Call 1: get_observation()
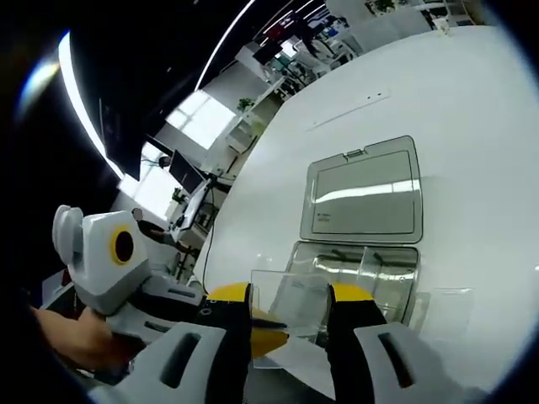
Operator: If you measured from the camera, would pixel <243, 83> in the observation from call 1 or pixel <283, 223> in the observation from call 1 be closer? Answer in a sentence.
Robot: Pixel <283, 223> in the observation from call 1 is closer.
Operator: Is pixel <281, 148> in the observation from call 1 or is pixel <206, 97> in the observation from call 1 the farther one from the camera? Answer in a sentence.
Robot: Pixel <206, 97> in the observation from call 1 is more distant.
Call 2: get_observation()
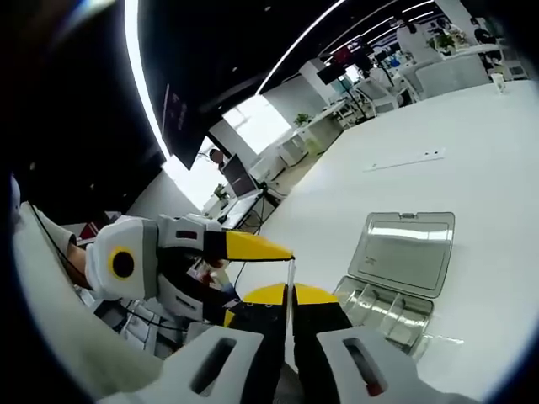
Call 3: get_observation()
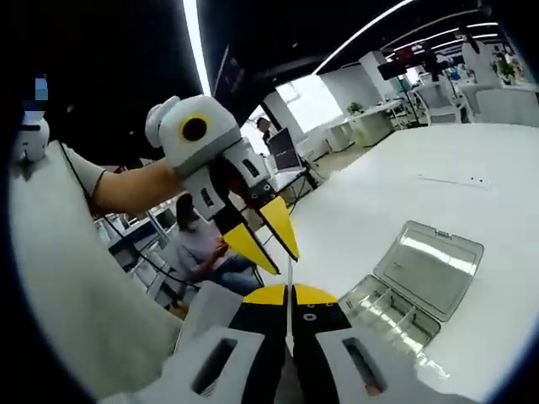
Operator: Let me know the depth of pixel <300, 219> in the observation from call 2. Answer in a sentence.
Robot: It's roughly 0.65 meters from the lens.
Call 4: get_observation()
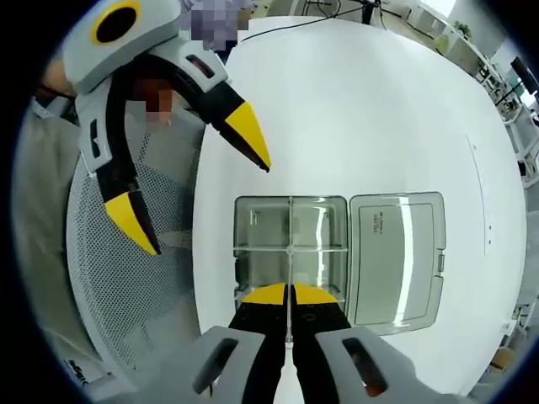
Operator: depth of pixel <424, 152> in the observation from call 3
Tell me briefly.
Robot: Close to 0.55 meters.
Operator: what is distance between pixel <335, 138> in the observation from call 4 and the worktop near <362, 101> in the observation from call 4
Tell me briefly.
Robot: About 0.11 meters.
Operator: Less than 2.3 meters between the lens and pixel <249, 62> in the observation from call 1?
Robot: No.
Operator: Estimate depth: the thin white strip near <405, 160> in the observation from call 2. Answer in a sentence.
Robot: That's 0.44 meters.
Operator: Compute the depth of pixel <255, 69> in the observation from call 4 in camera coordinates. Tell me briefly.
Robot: Roughly 0.27 meters.
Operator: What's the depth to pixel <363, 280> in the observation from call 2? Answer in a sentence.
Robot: It's about 0.23 meters away.
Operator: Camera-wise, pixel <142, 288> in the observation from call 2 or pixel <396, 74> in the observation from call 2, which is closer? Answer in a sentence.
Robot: It looks like pixel <142, 288> in the observation from call 2 is nearer.
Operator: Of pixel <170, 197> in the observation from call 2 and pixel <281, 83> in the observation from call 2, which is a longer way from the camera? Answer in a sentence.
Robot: My answer is pixel <281, 83> in the observation from call 2.
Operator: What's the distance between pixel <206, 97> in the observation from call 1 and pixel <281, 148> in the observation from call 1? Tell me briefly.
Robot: Roughly 5.14 meters in a straight line.
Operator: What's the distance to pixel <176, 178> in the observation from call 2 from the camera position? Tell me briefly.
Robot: Depth: 3.64 meters.
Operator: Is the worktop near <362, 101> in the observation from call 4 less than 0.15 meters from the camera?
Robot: No.
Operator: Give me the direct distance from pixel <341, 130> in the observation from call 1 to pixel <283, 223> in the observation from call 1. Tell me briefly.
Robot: Looks like 0.27 meters.
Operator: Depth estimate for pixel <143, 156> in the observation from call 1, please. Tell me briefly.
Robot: Approximately 3.03 meters.
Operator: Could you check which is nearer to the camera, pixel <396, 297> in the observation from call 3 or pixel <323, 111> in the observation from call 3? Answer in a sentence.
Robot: It's pixel <396, 297> in the observation from call 3.
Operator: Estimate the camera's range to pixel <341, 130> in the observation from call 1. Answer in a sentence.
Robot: I'd estimate 0.40 meters.
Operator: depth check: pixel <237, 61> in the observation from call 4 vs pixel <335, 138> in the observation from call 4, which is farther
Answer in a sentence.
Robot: Pixel <237, 61> in the observation from call 4 is deeper.
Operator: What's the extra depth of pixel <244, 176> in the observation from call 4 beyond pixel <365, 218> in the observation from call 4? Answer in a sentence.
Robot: That's about 0.06 meters.
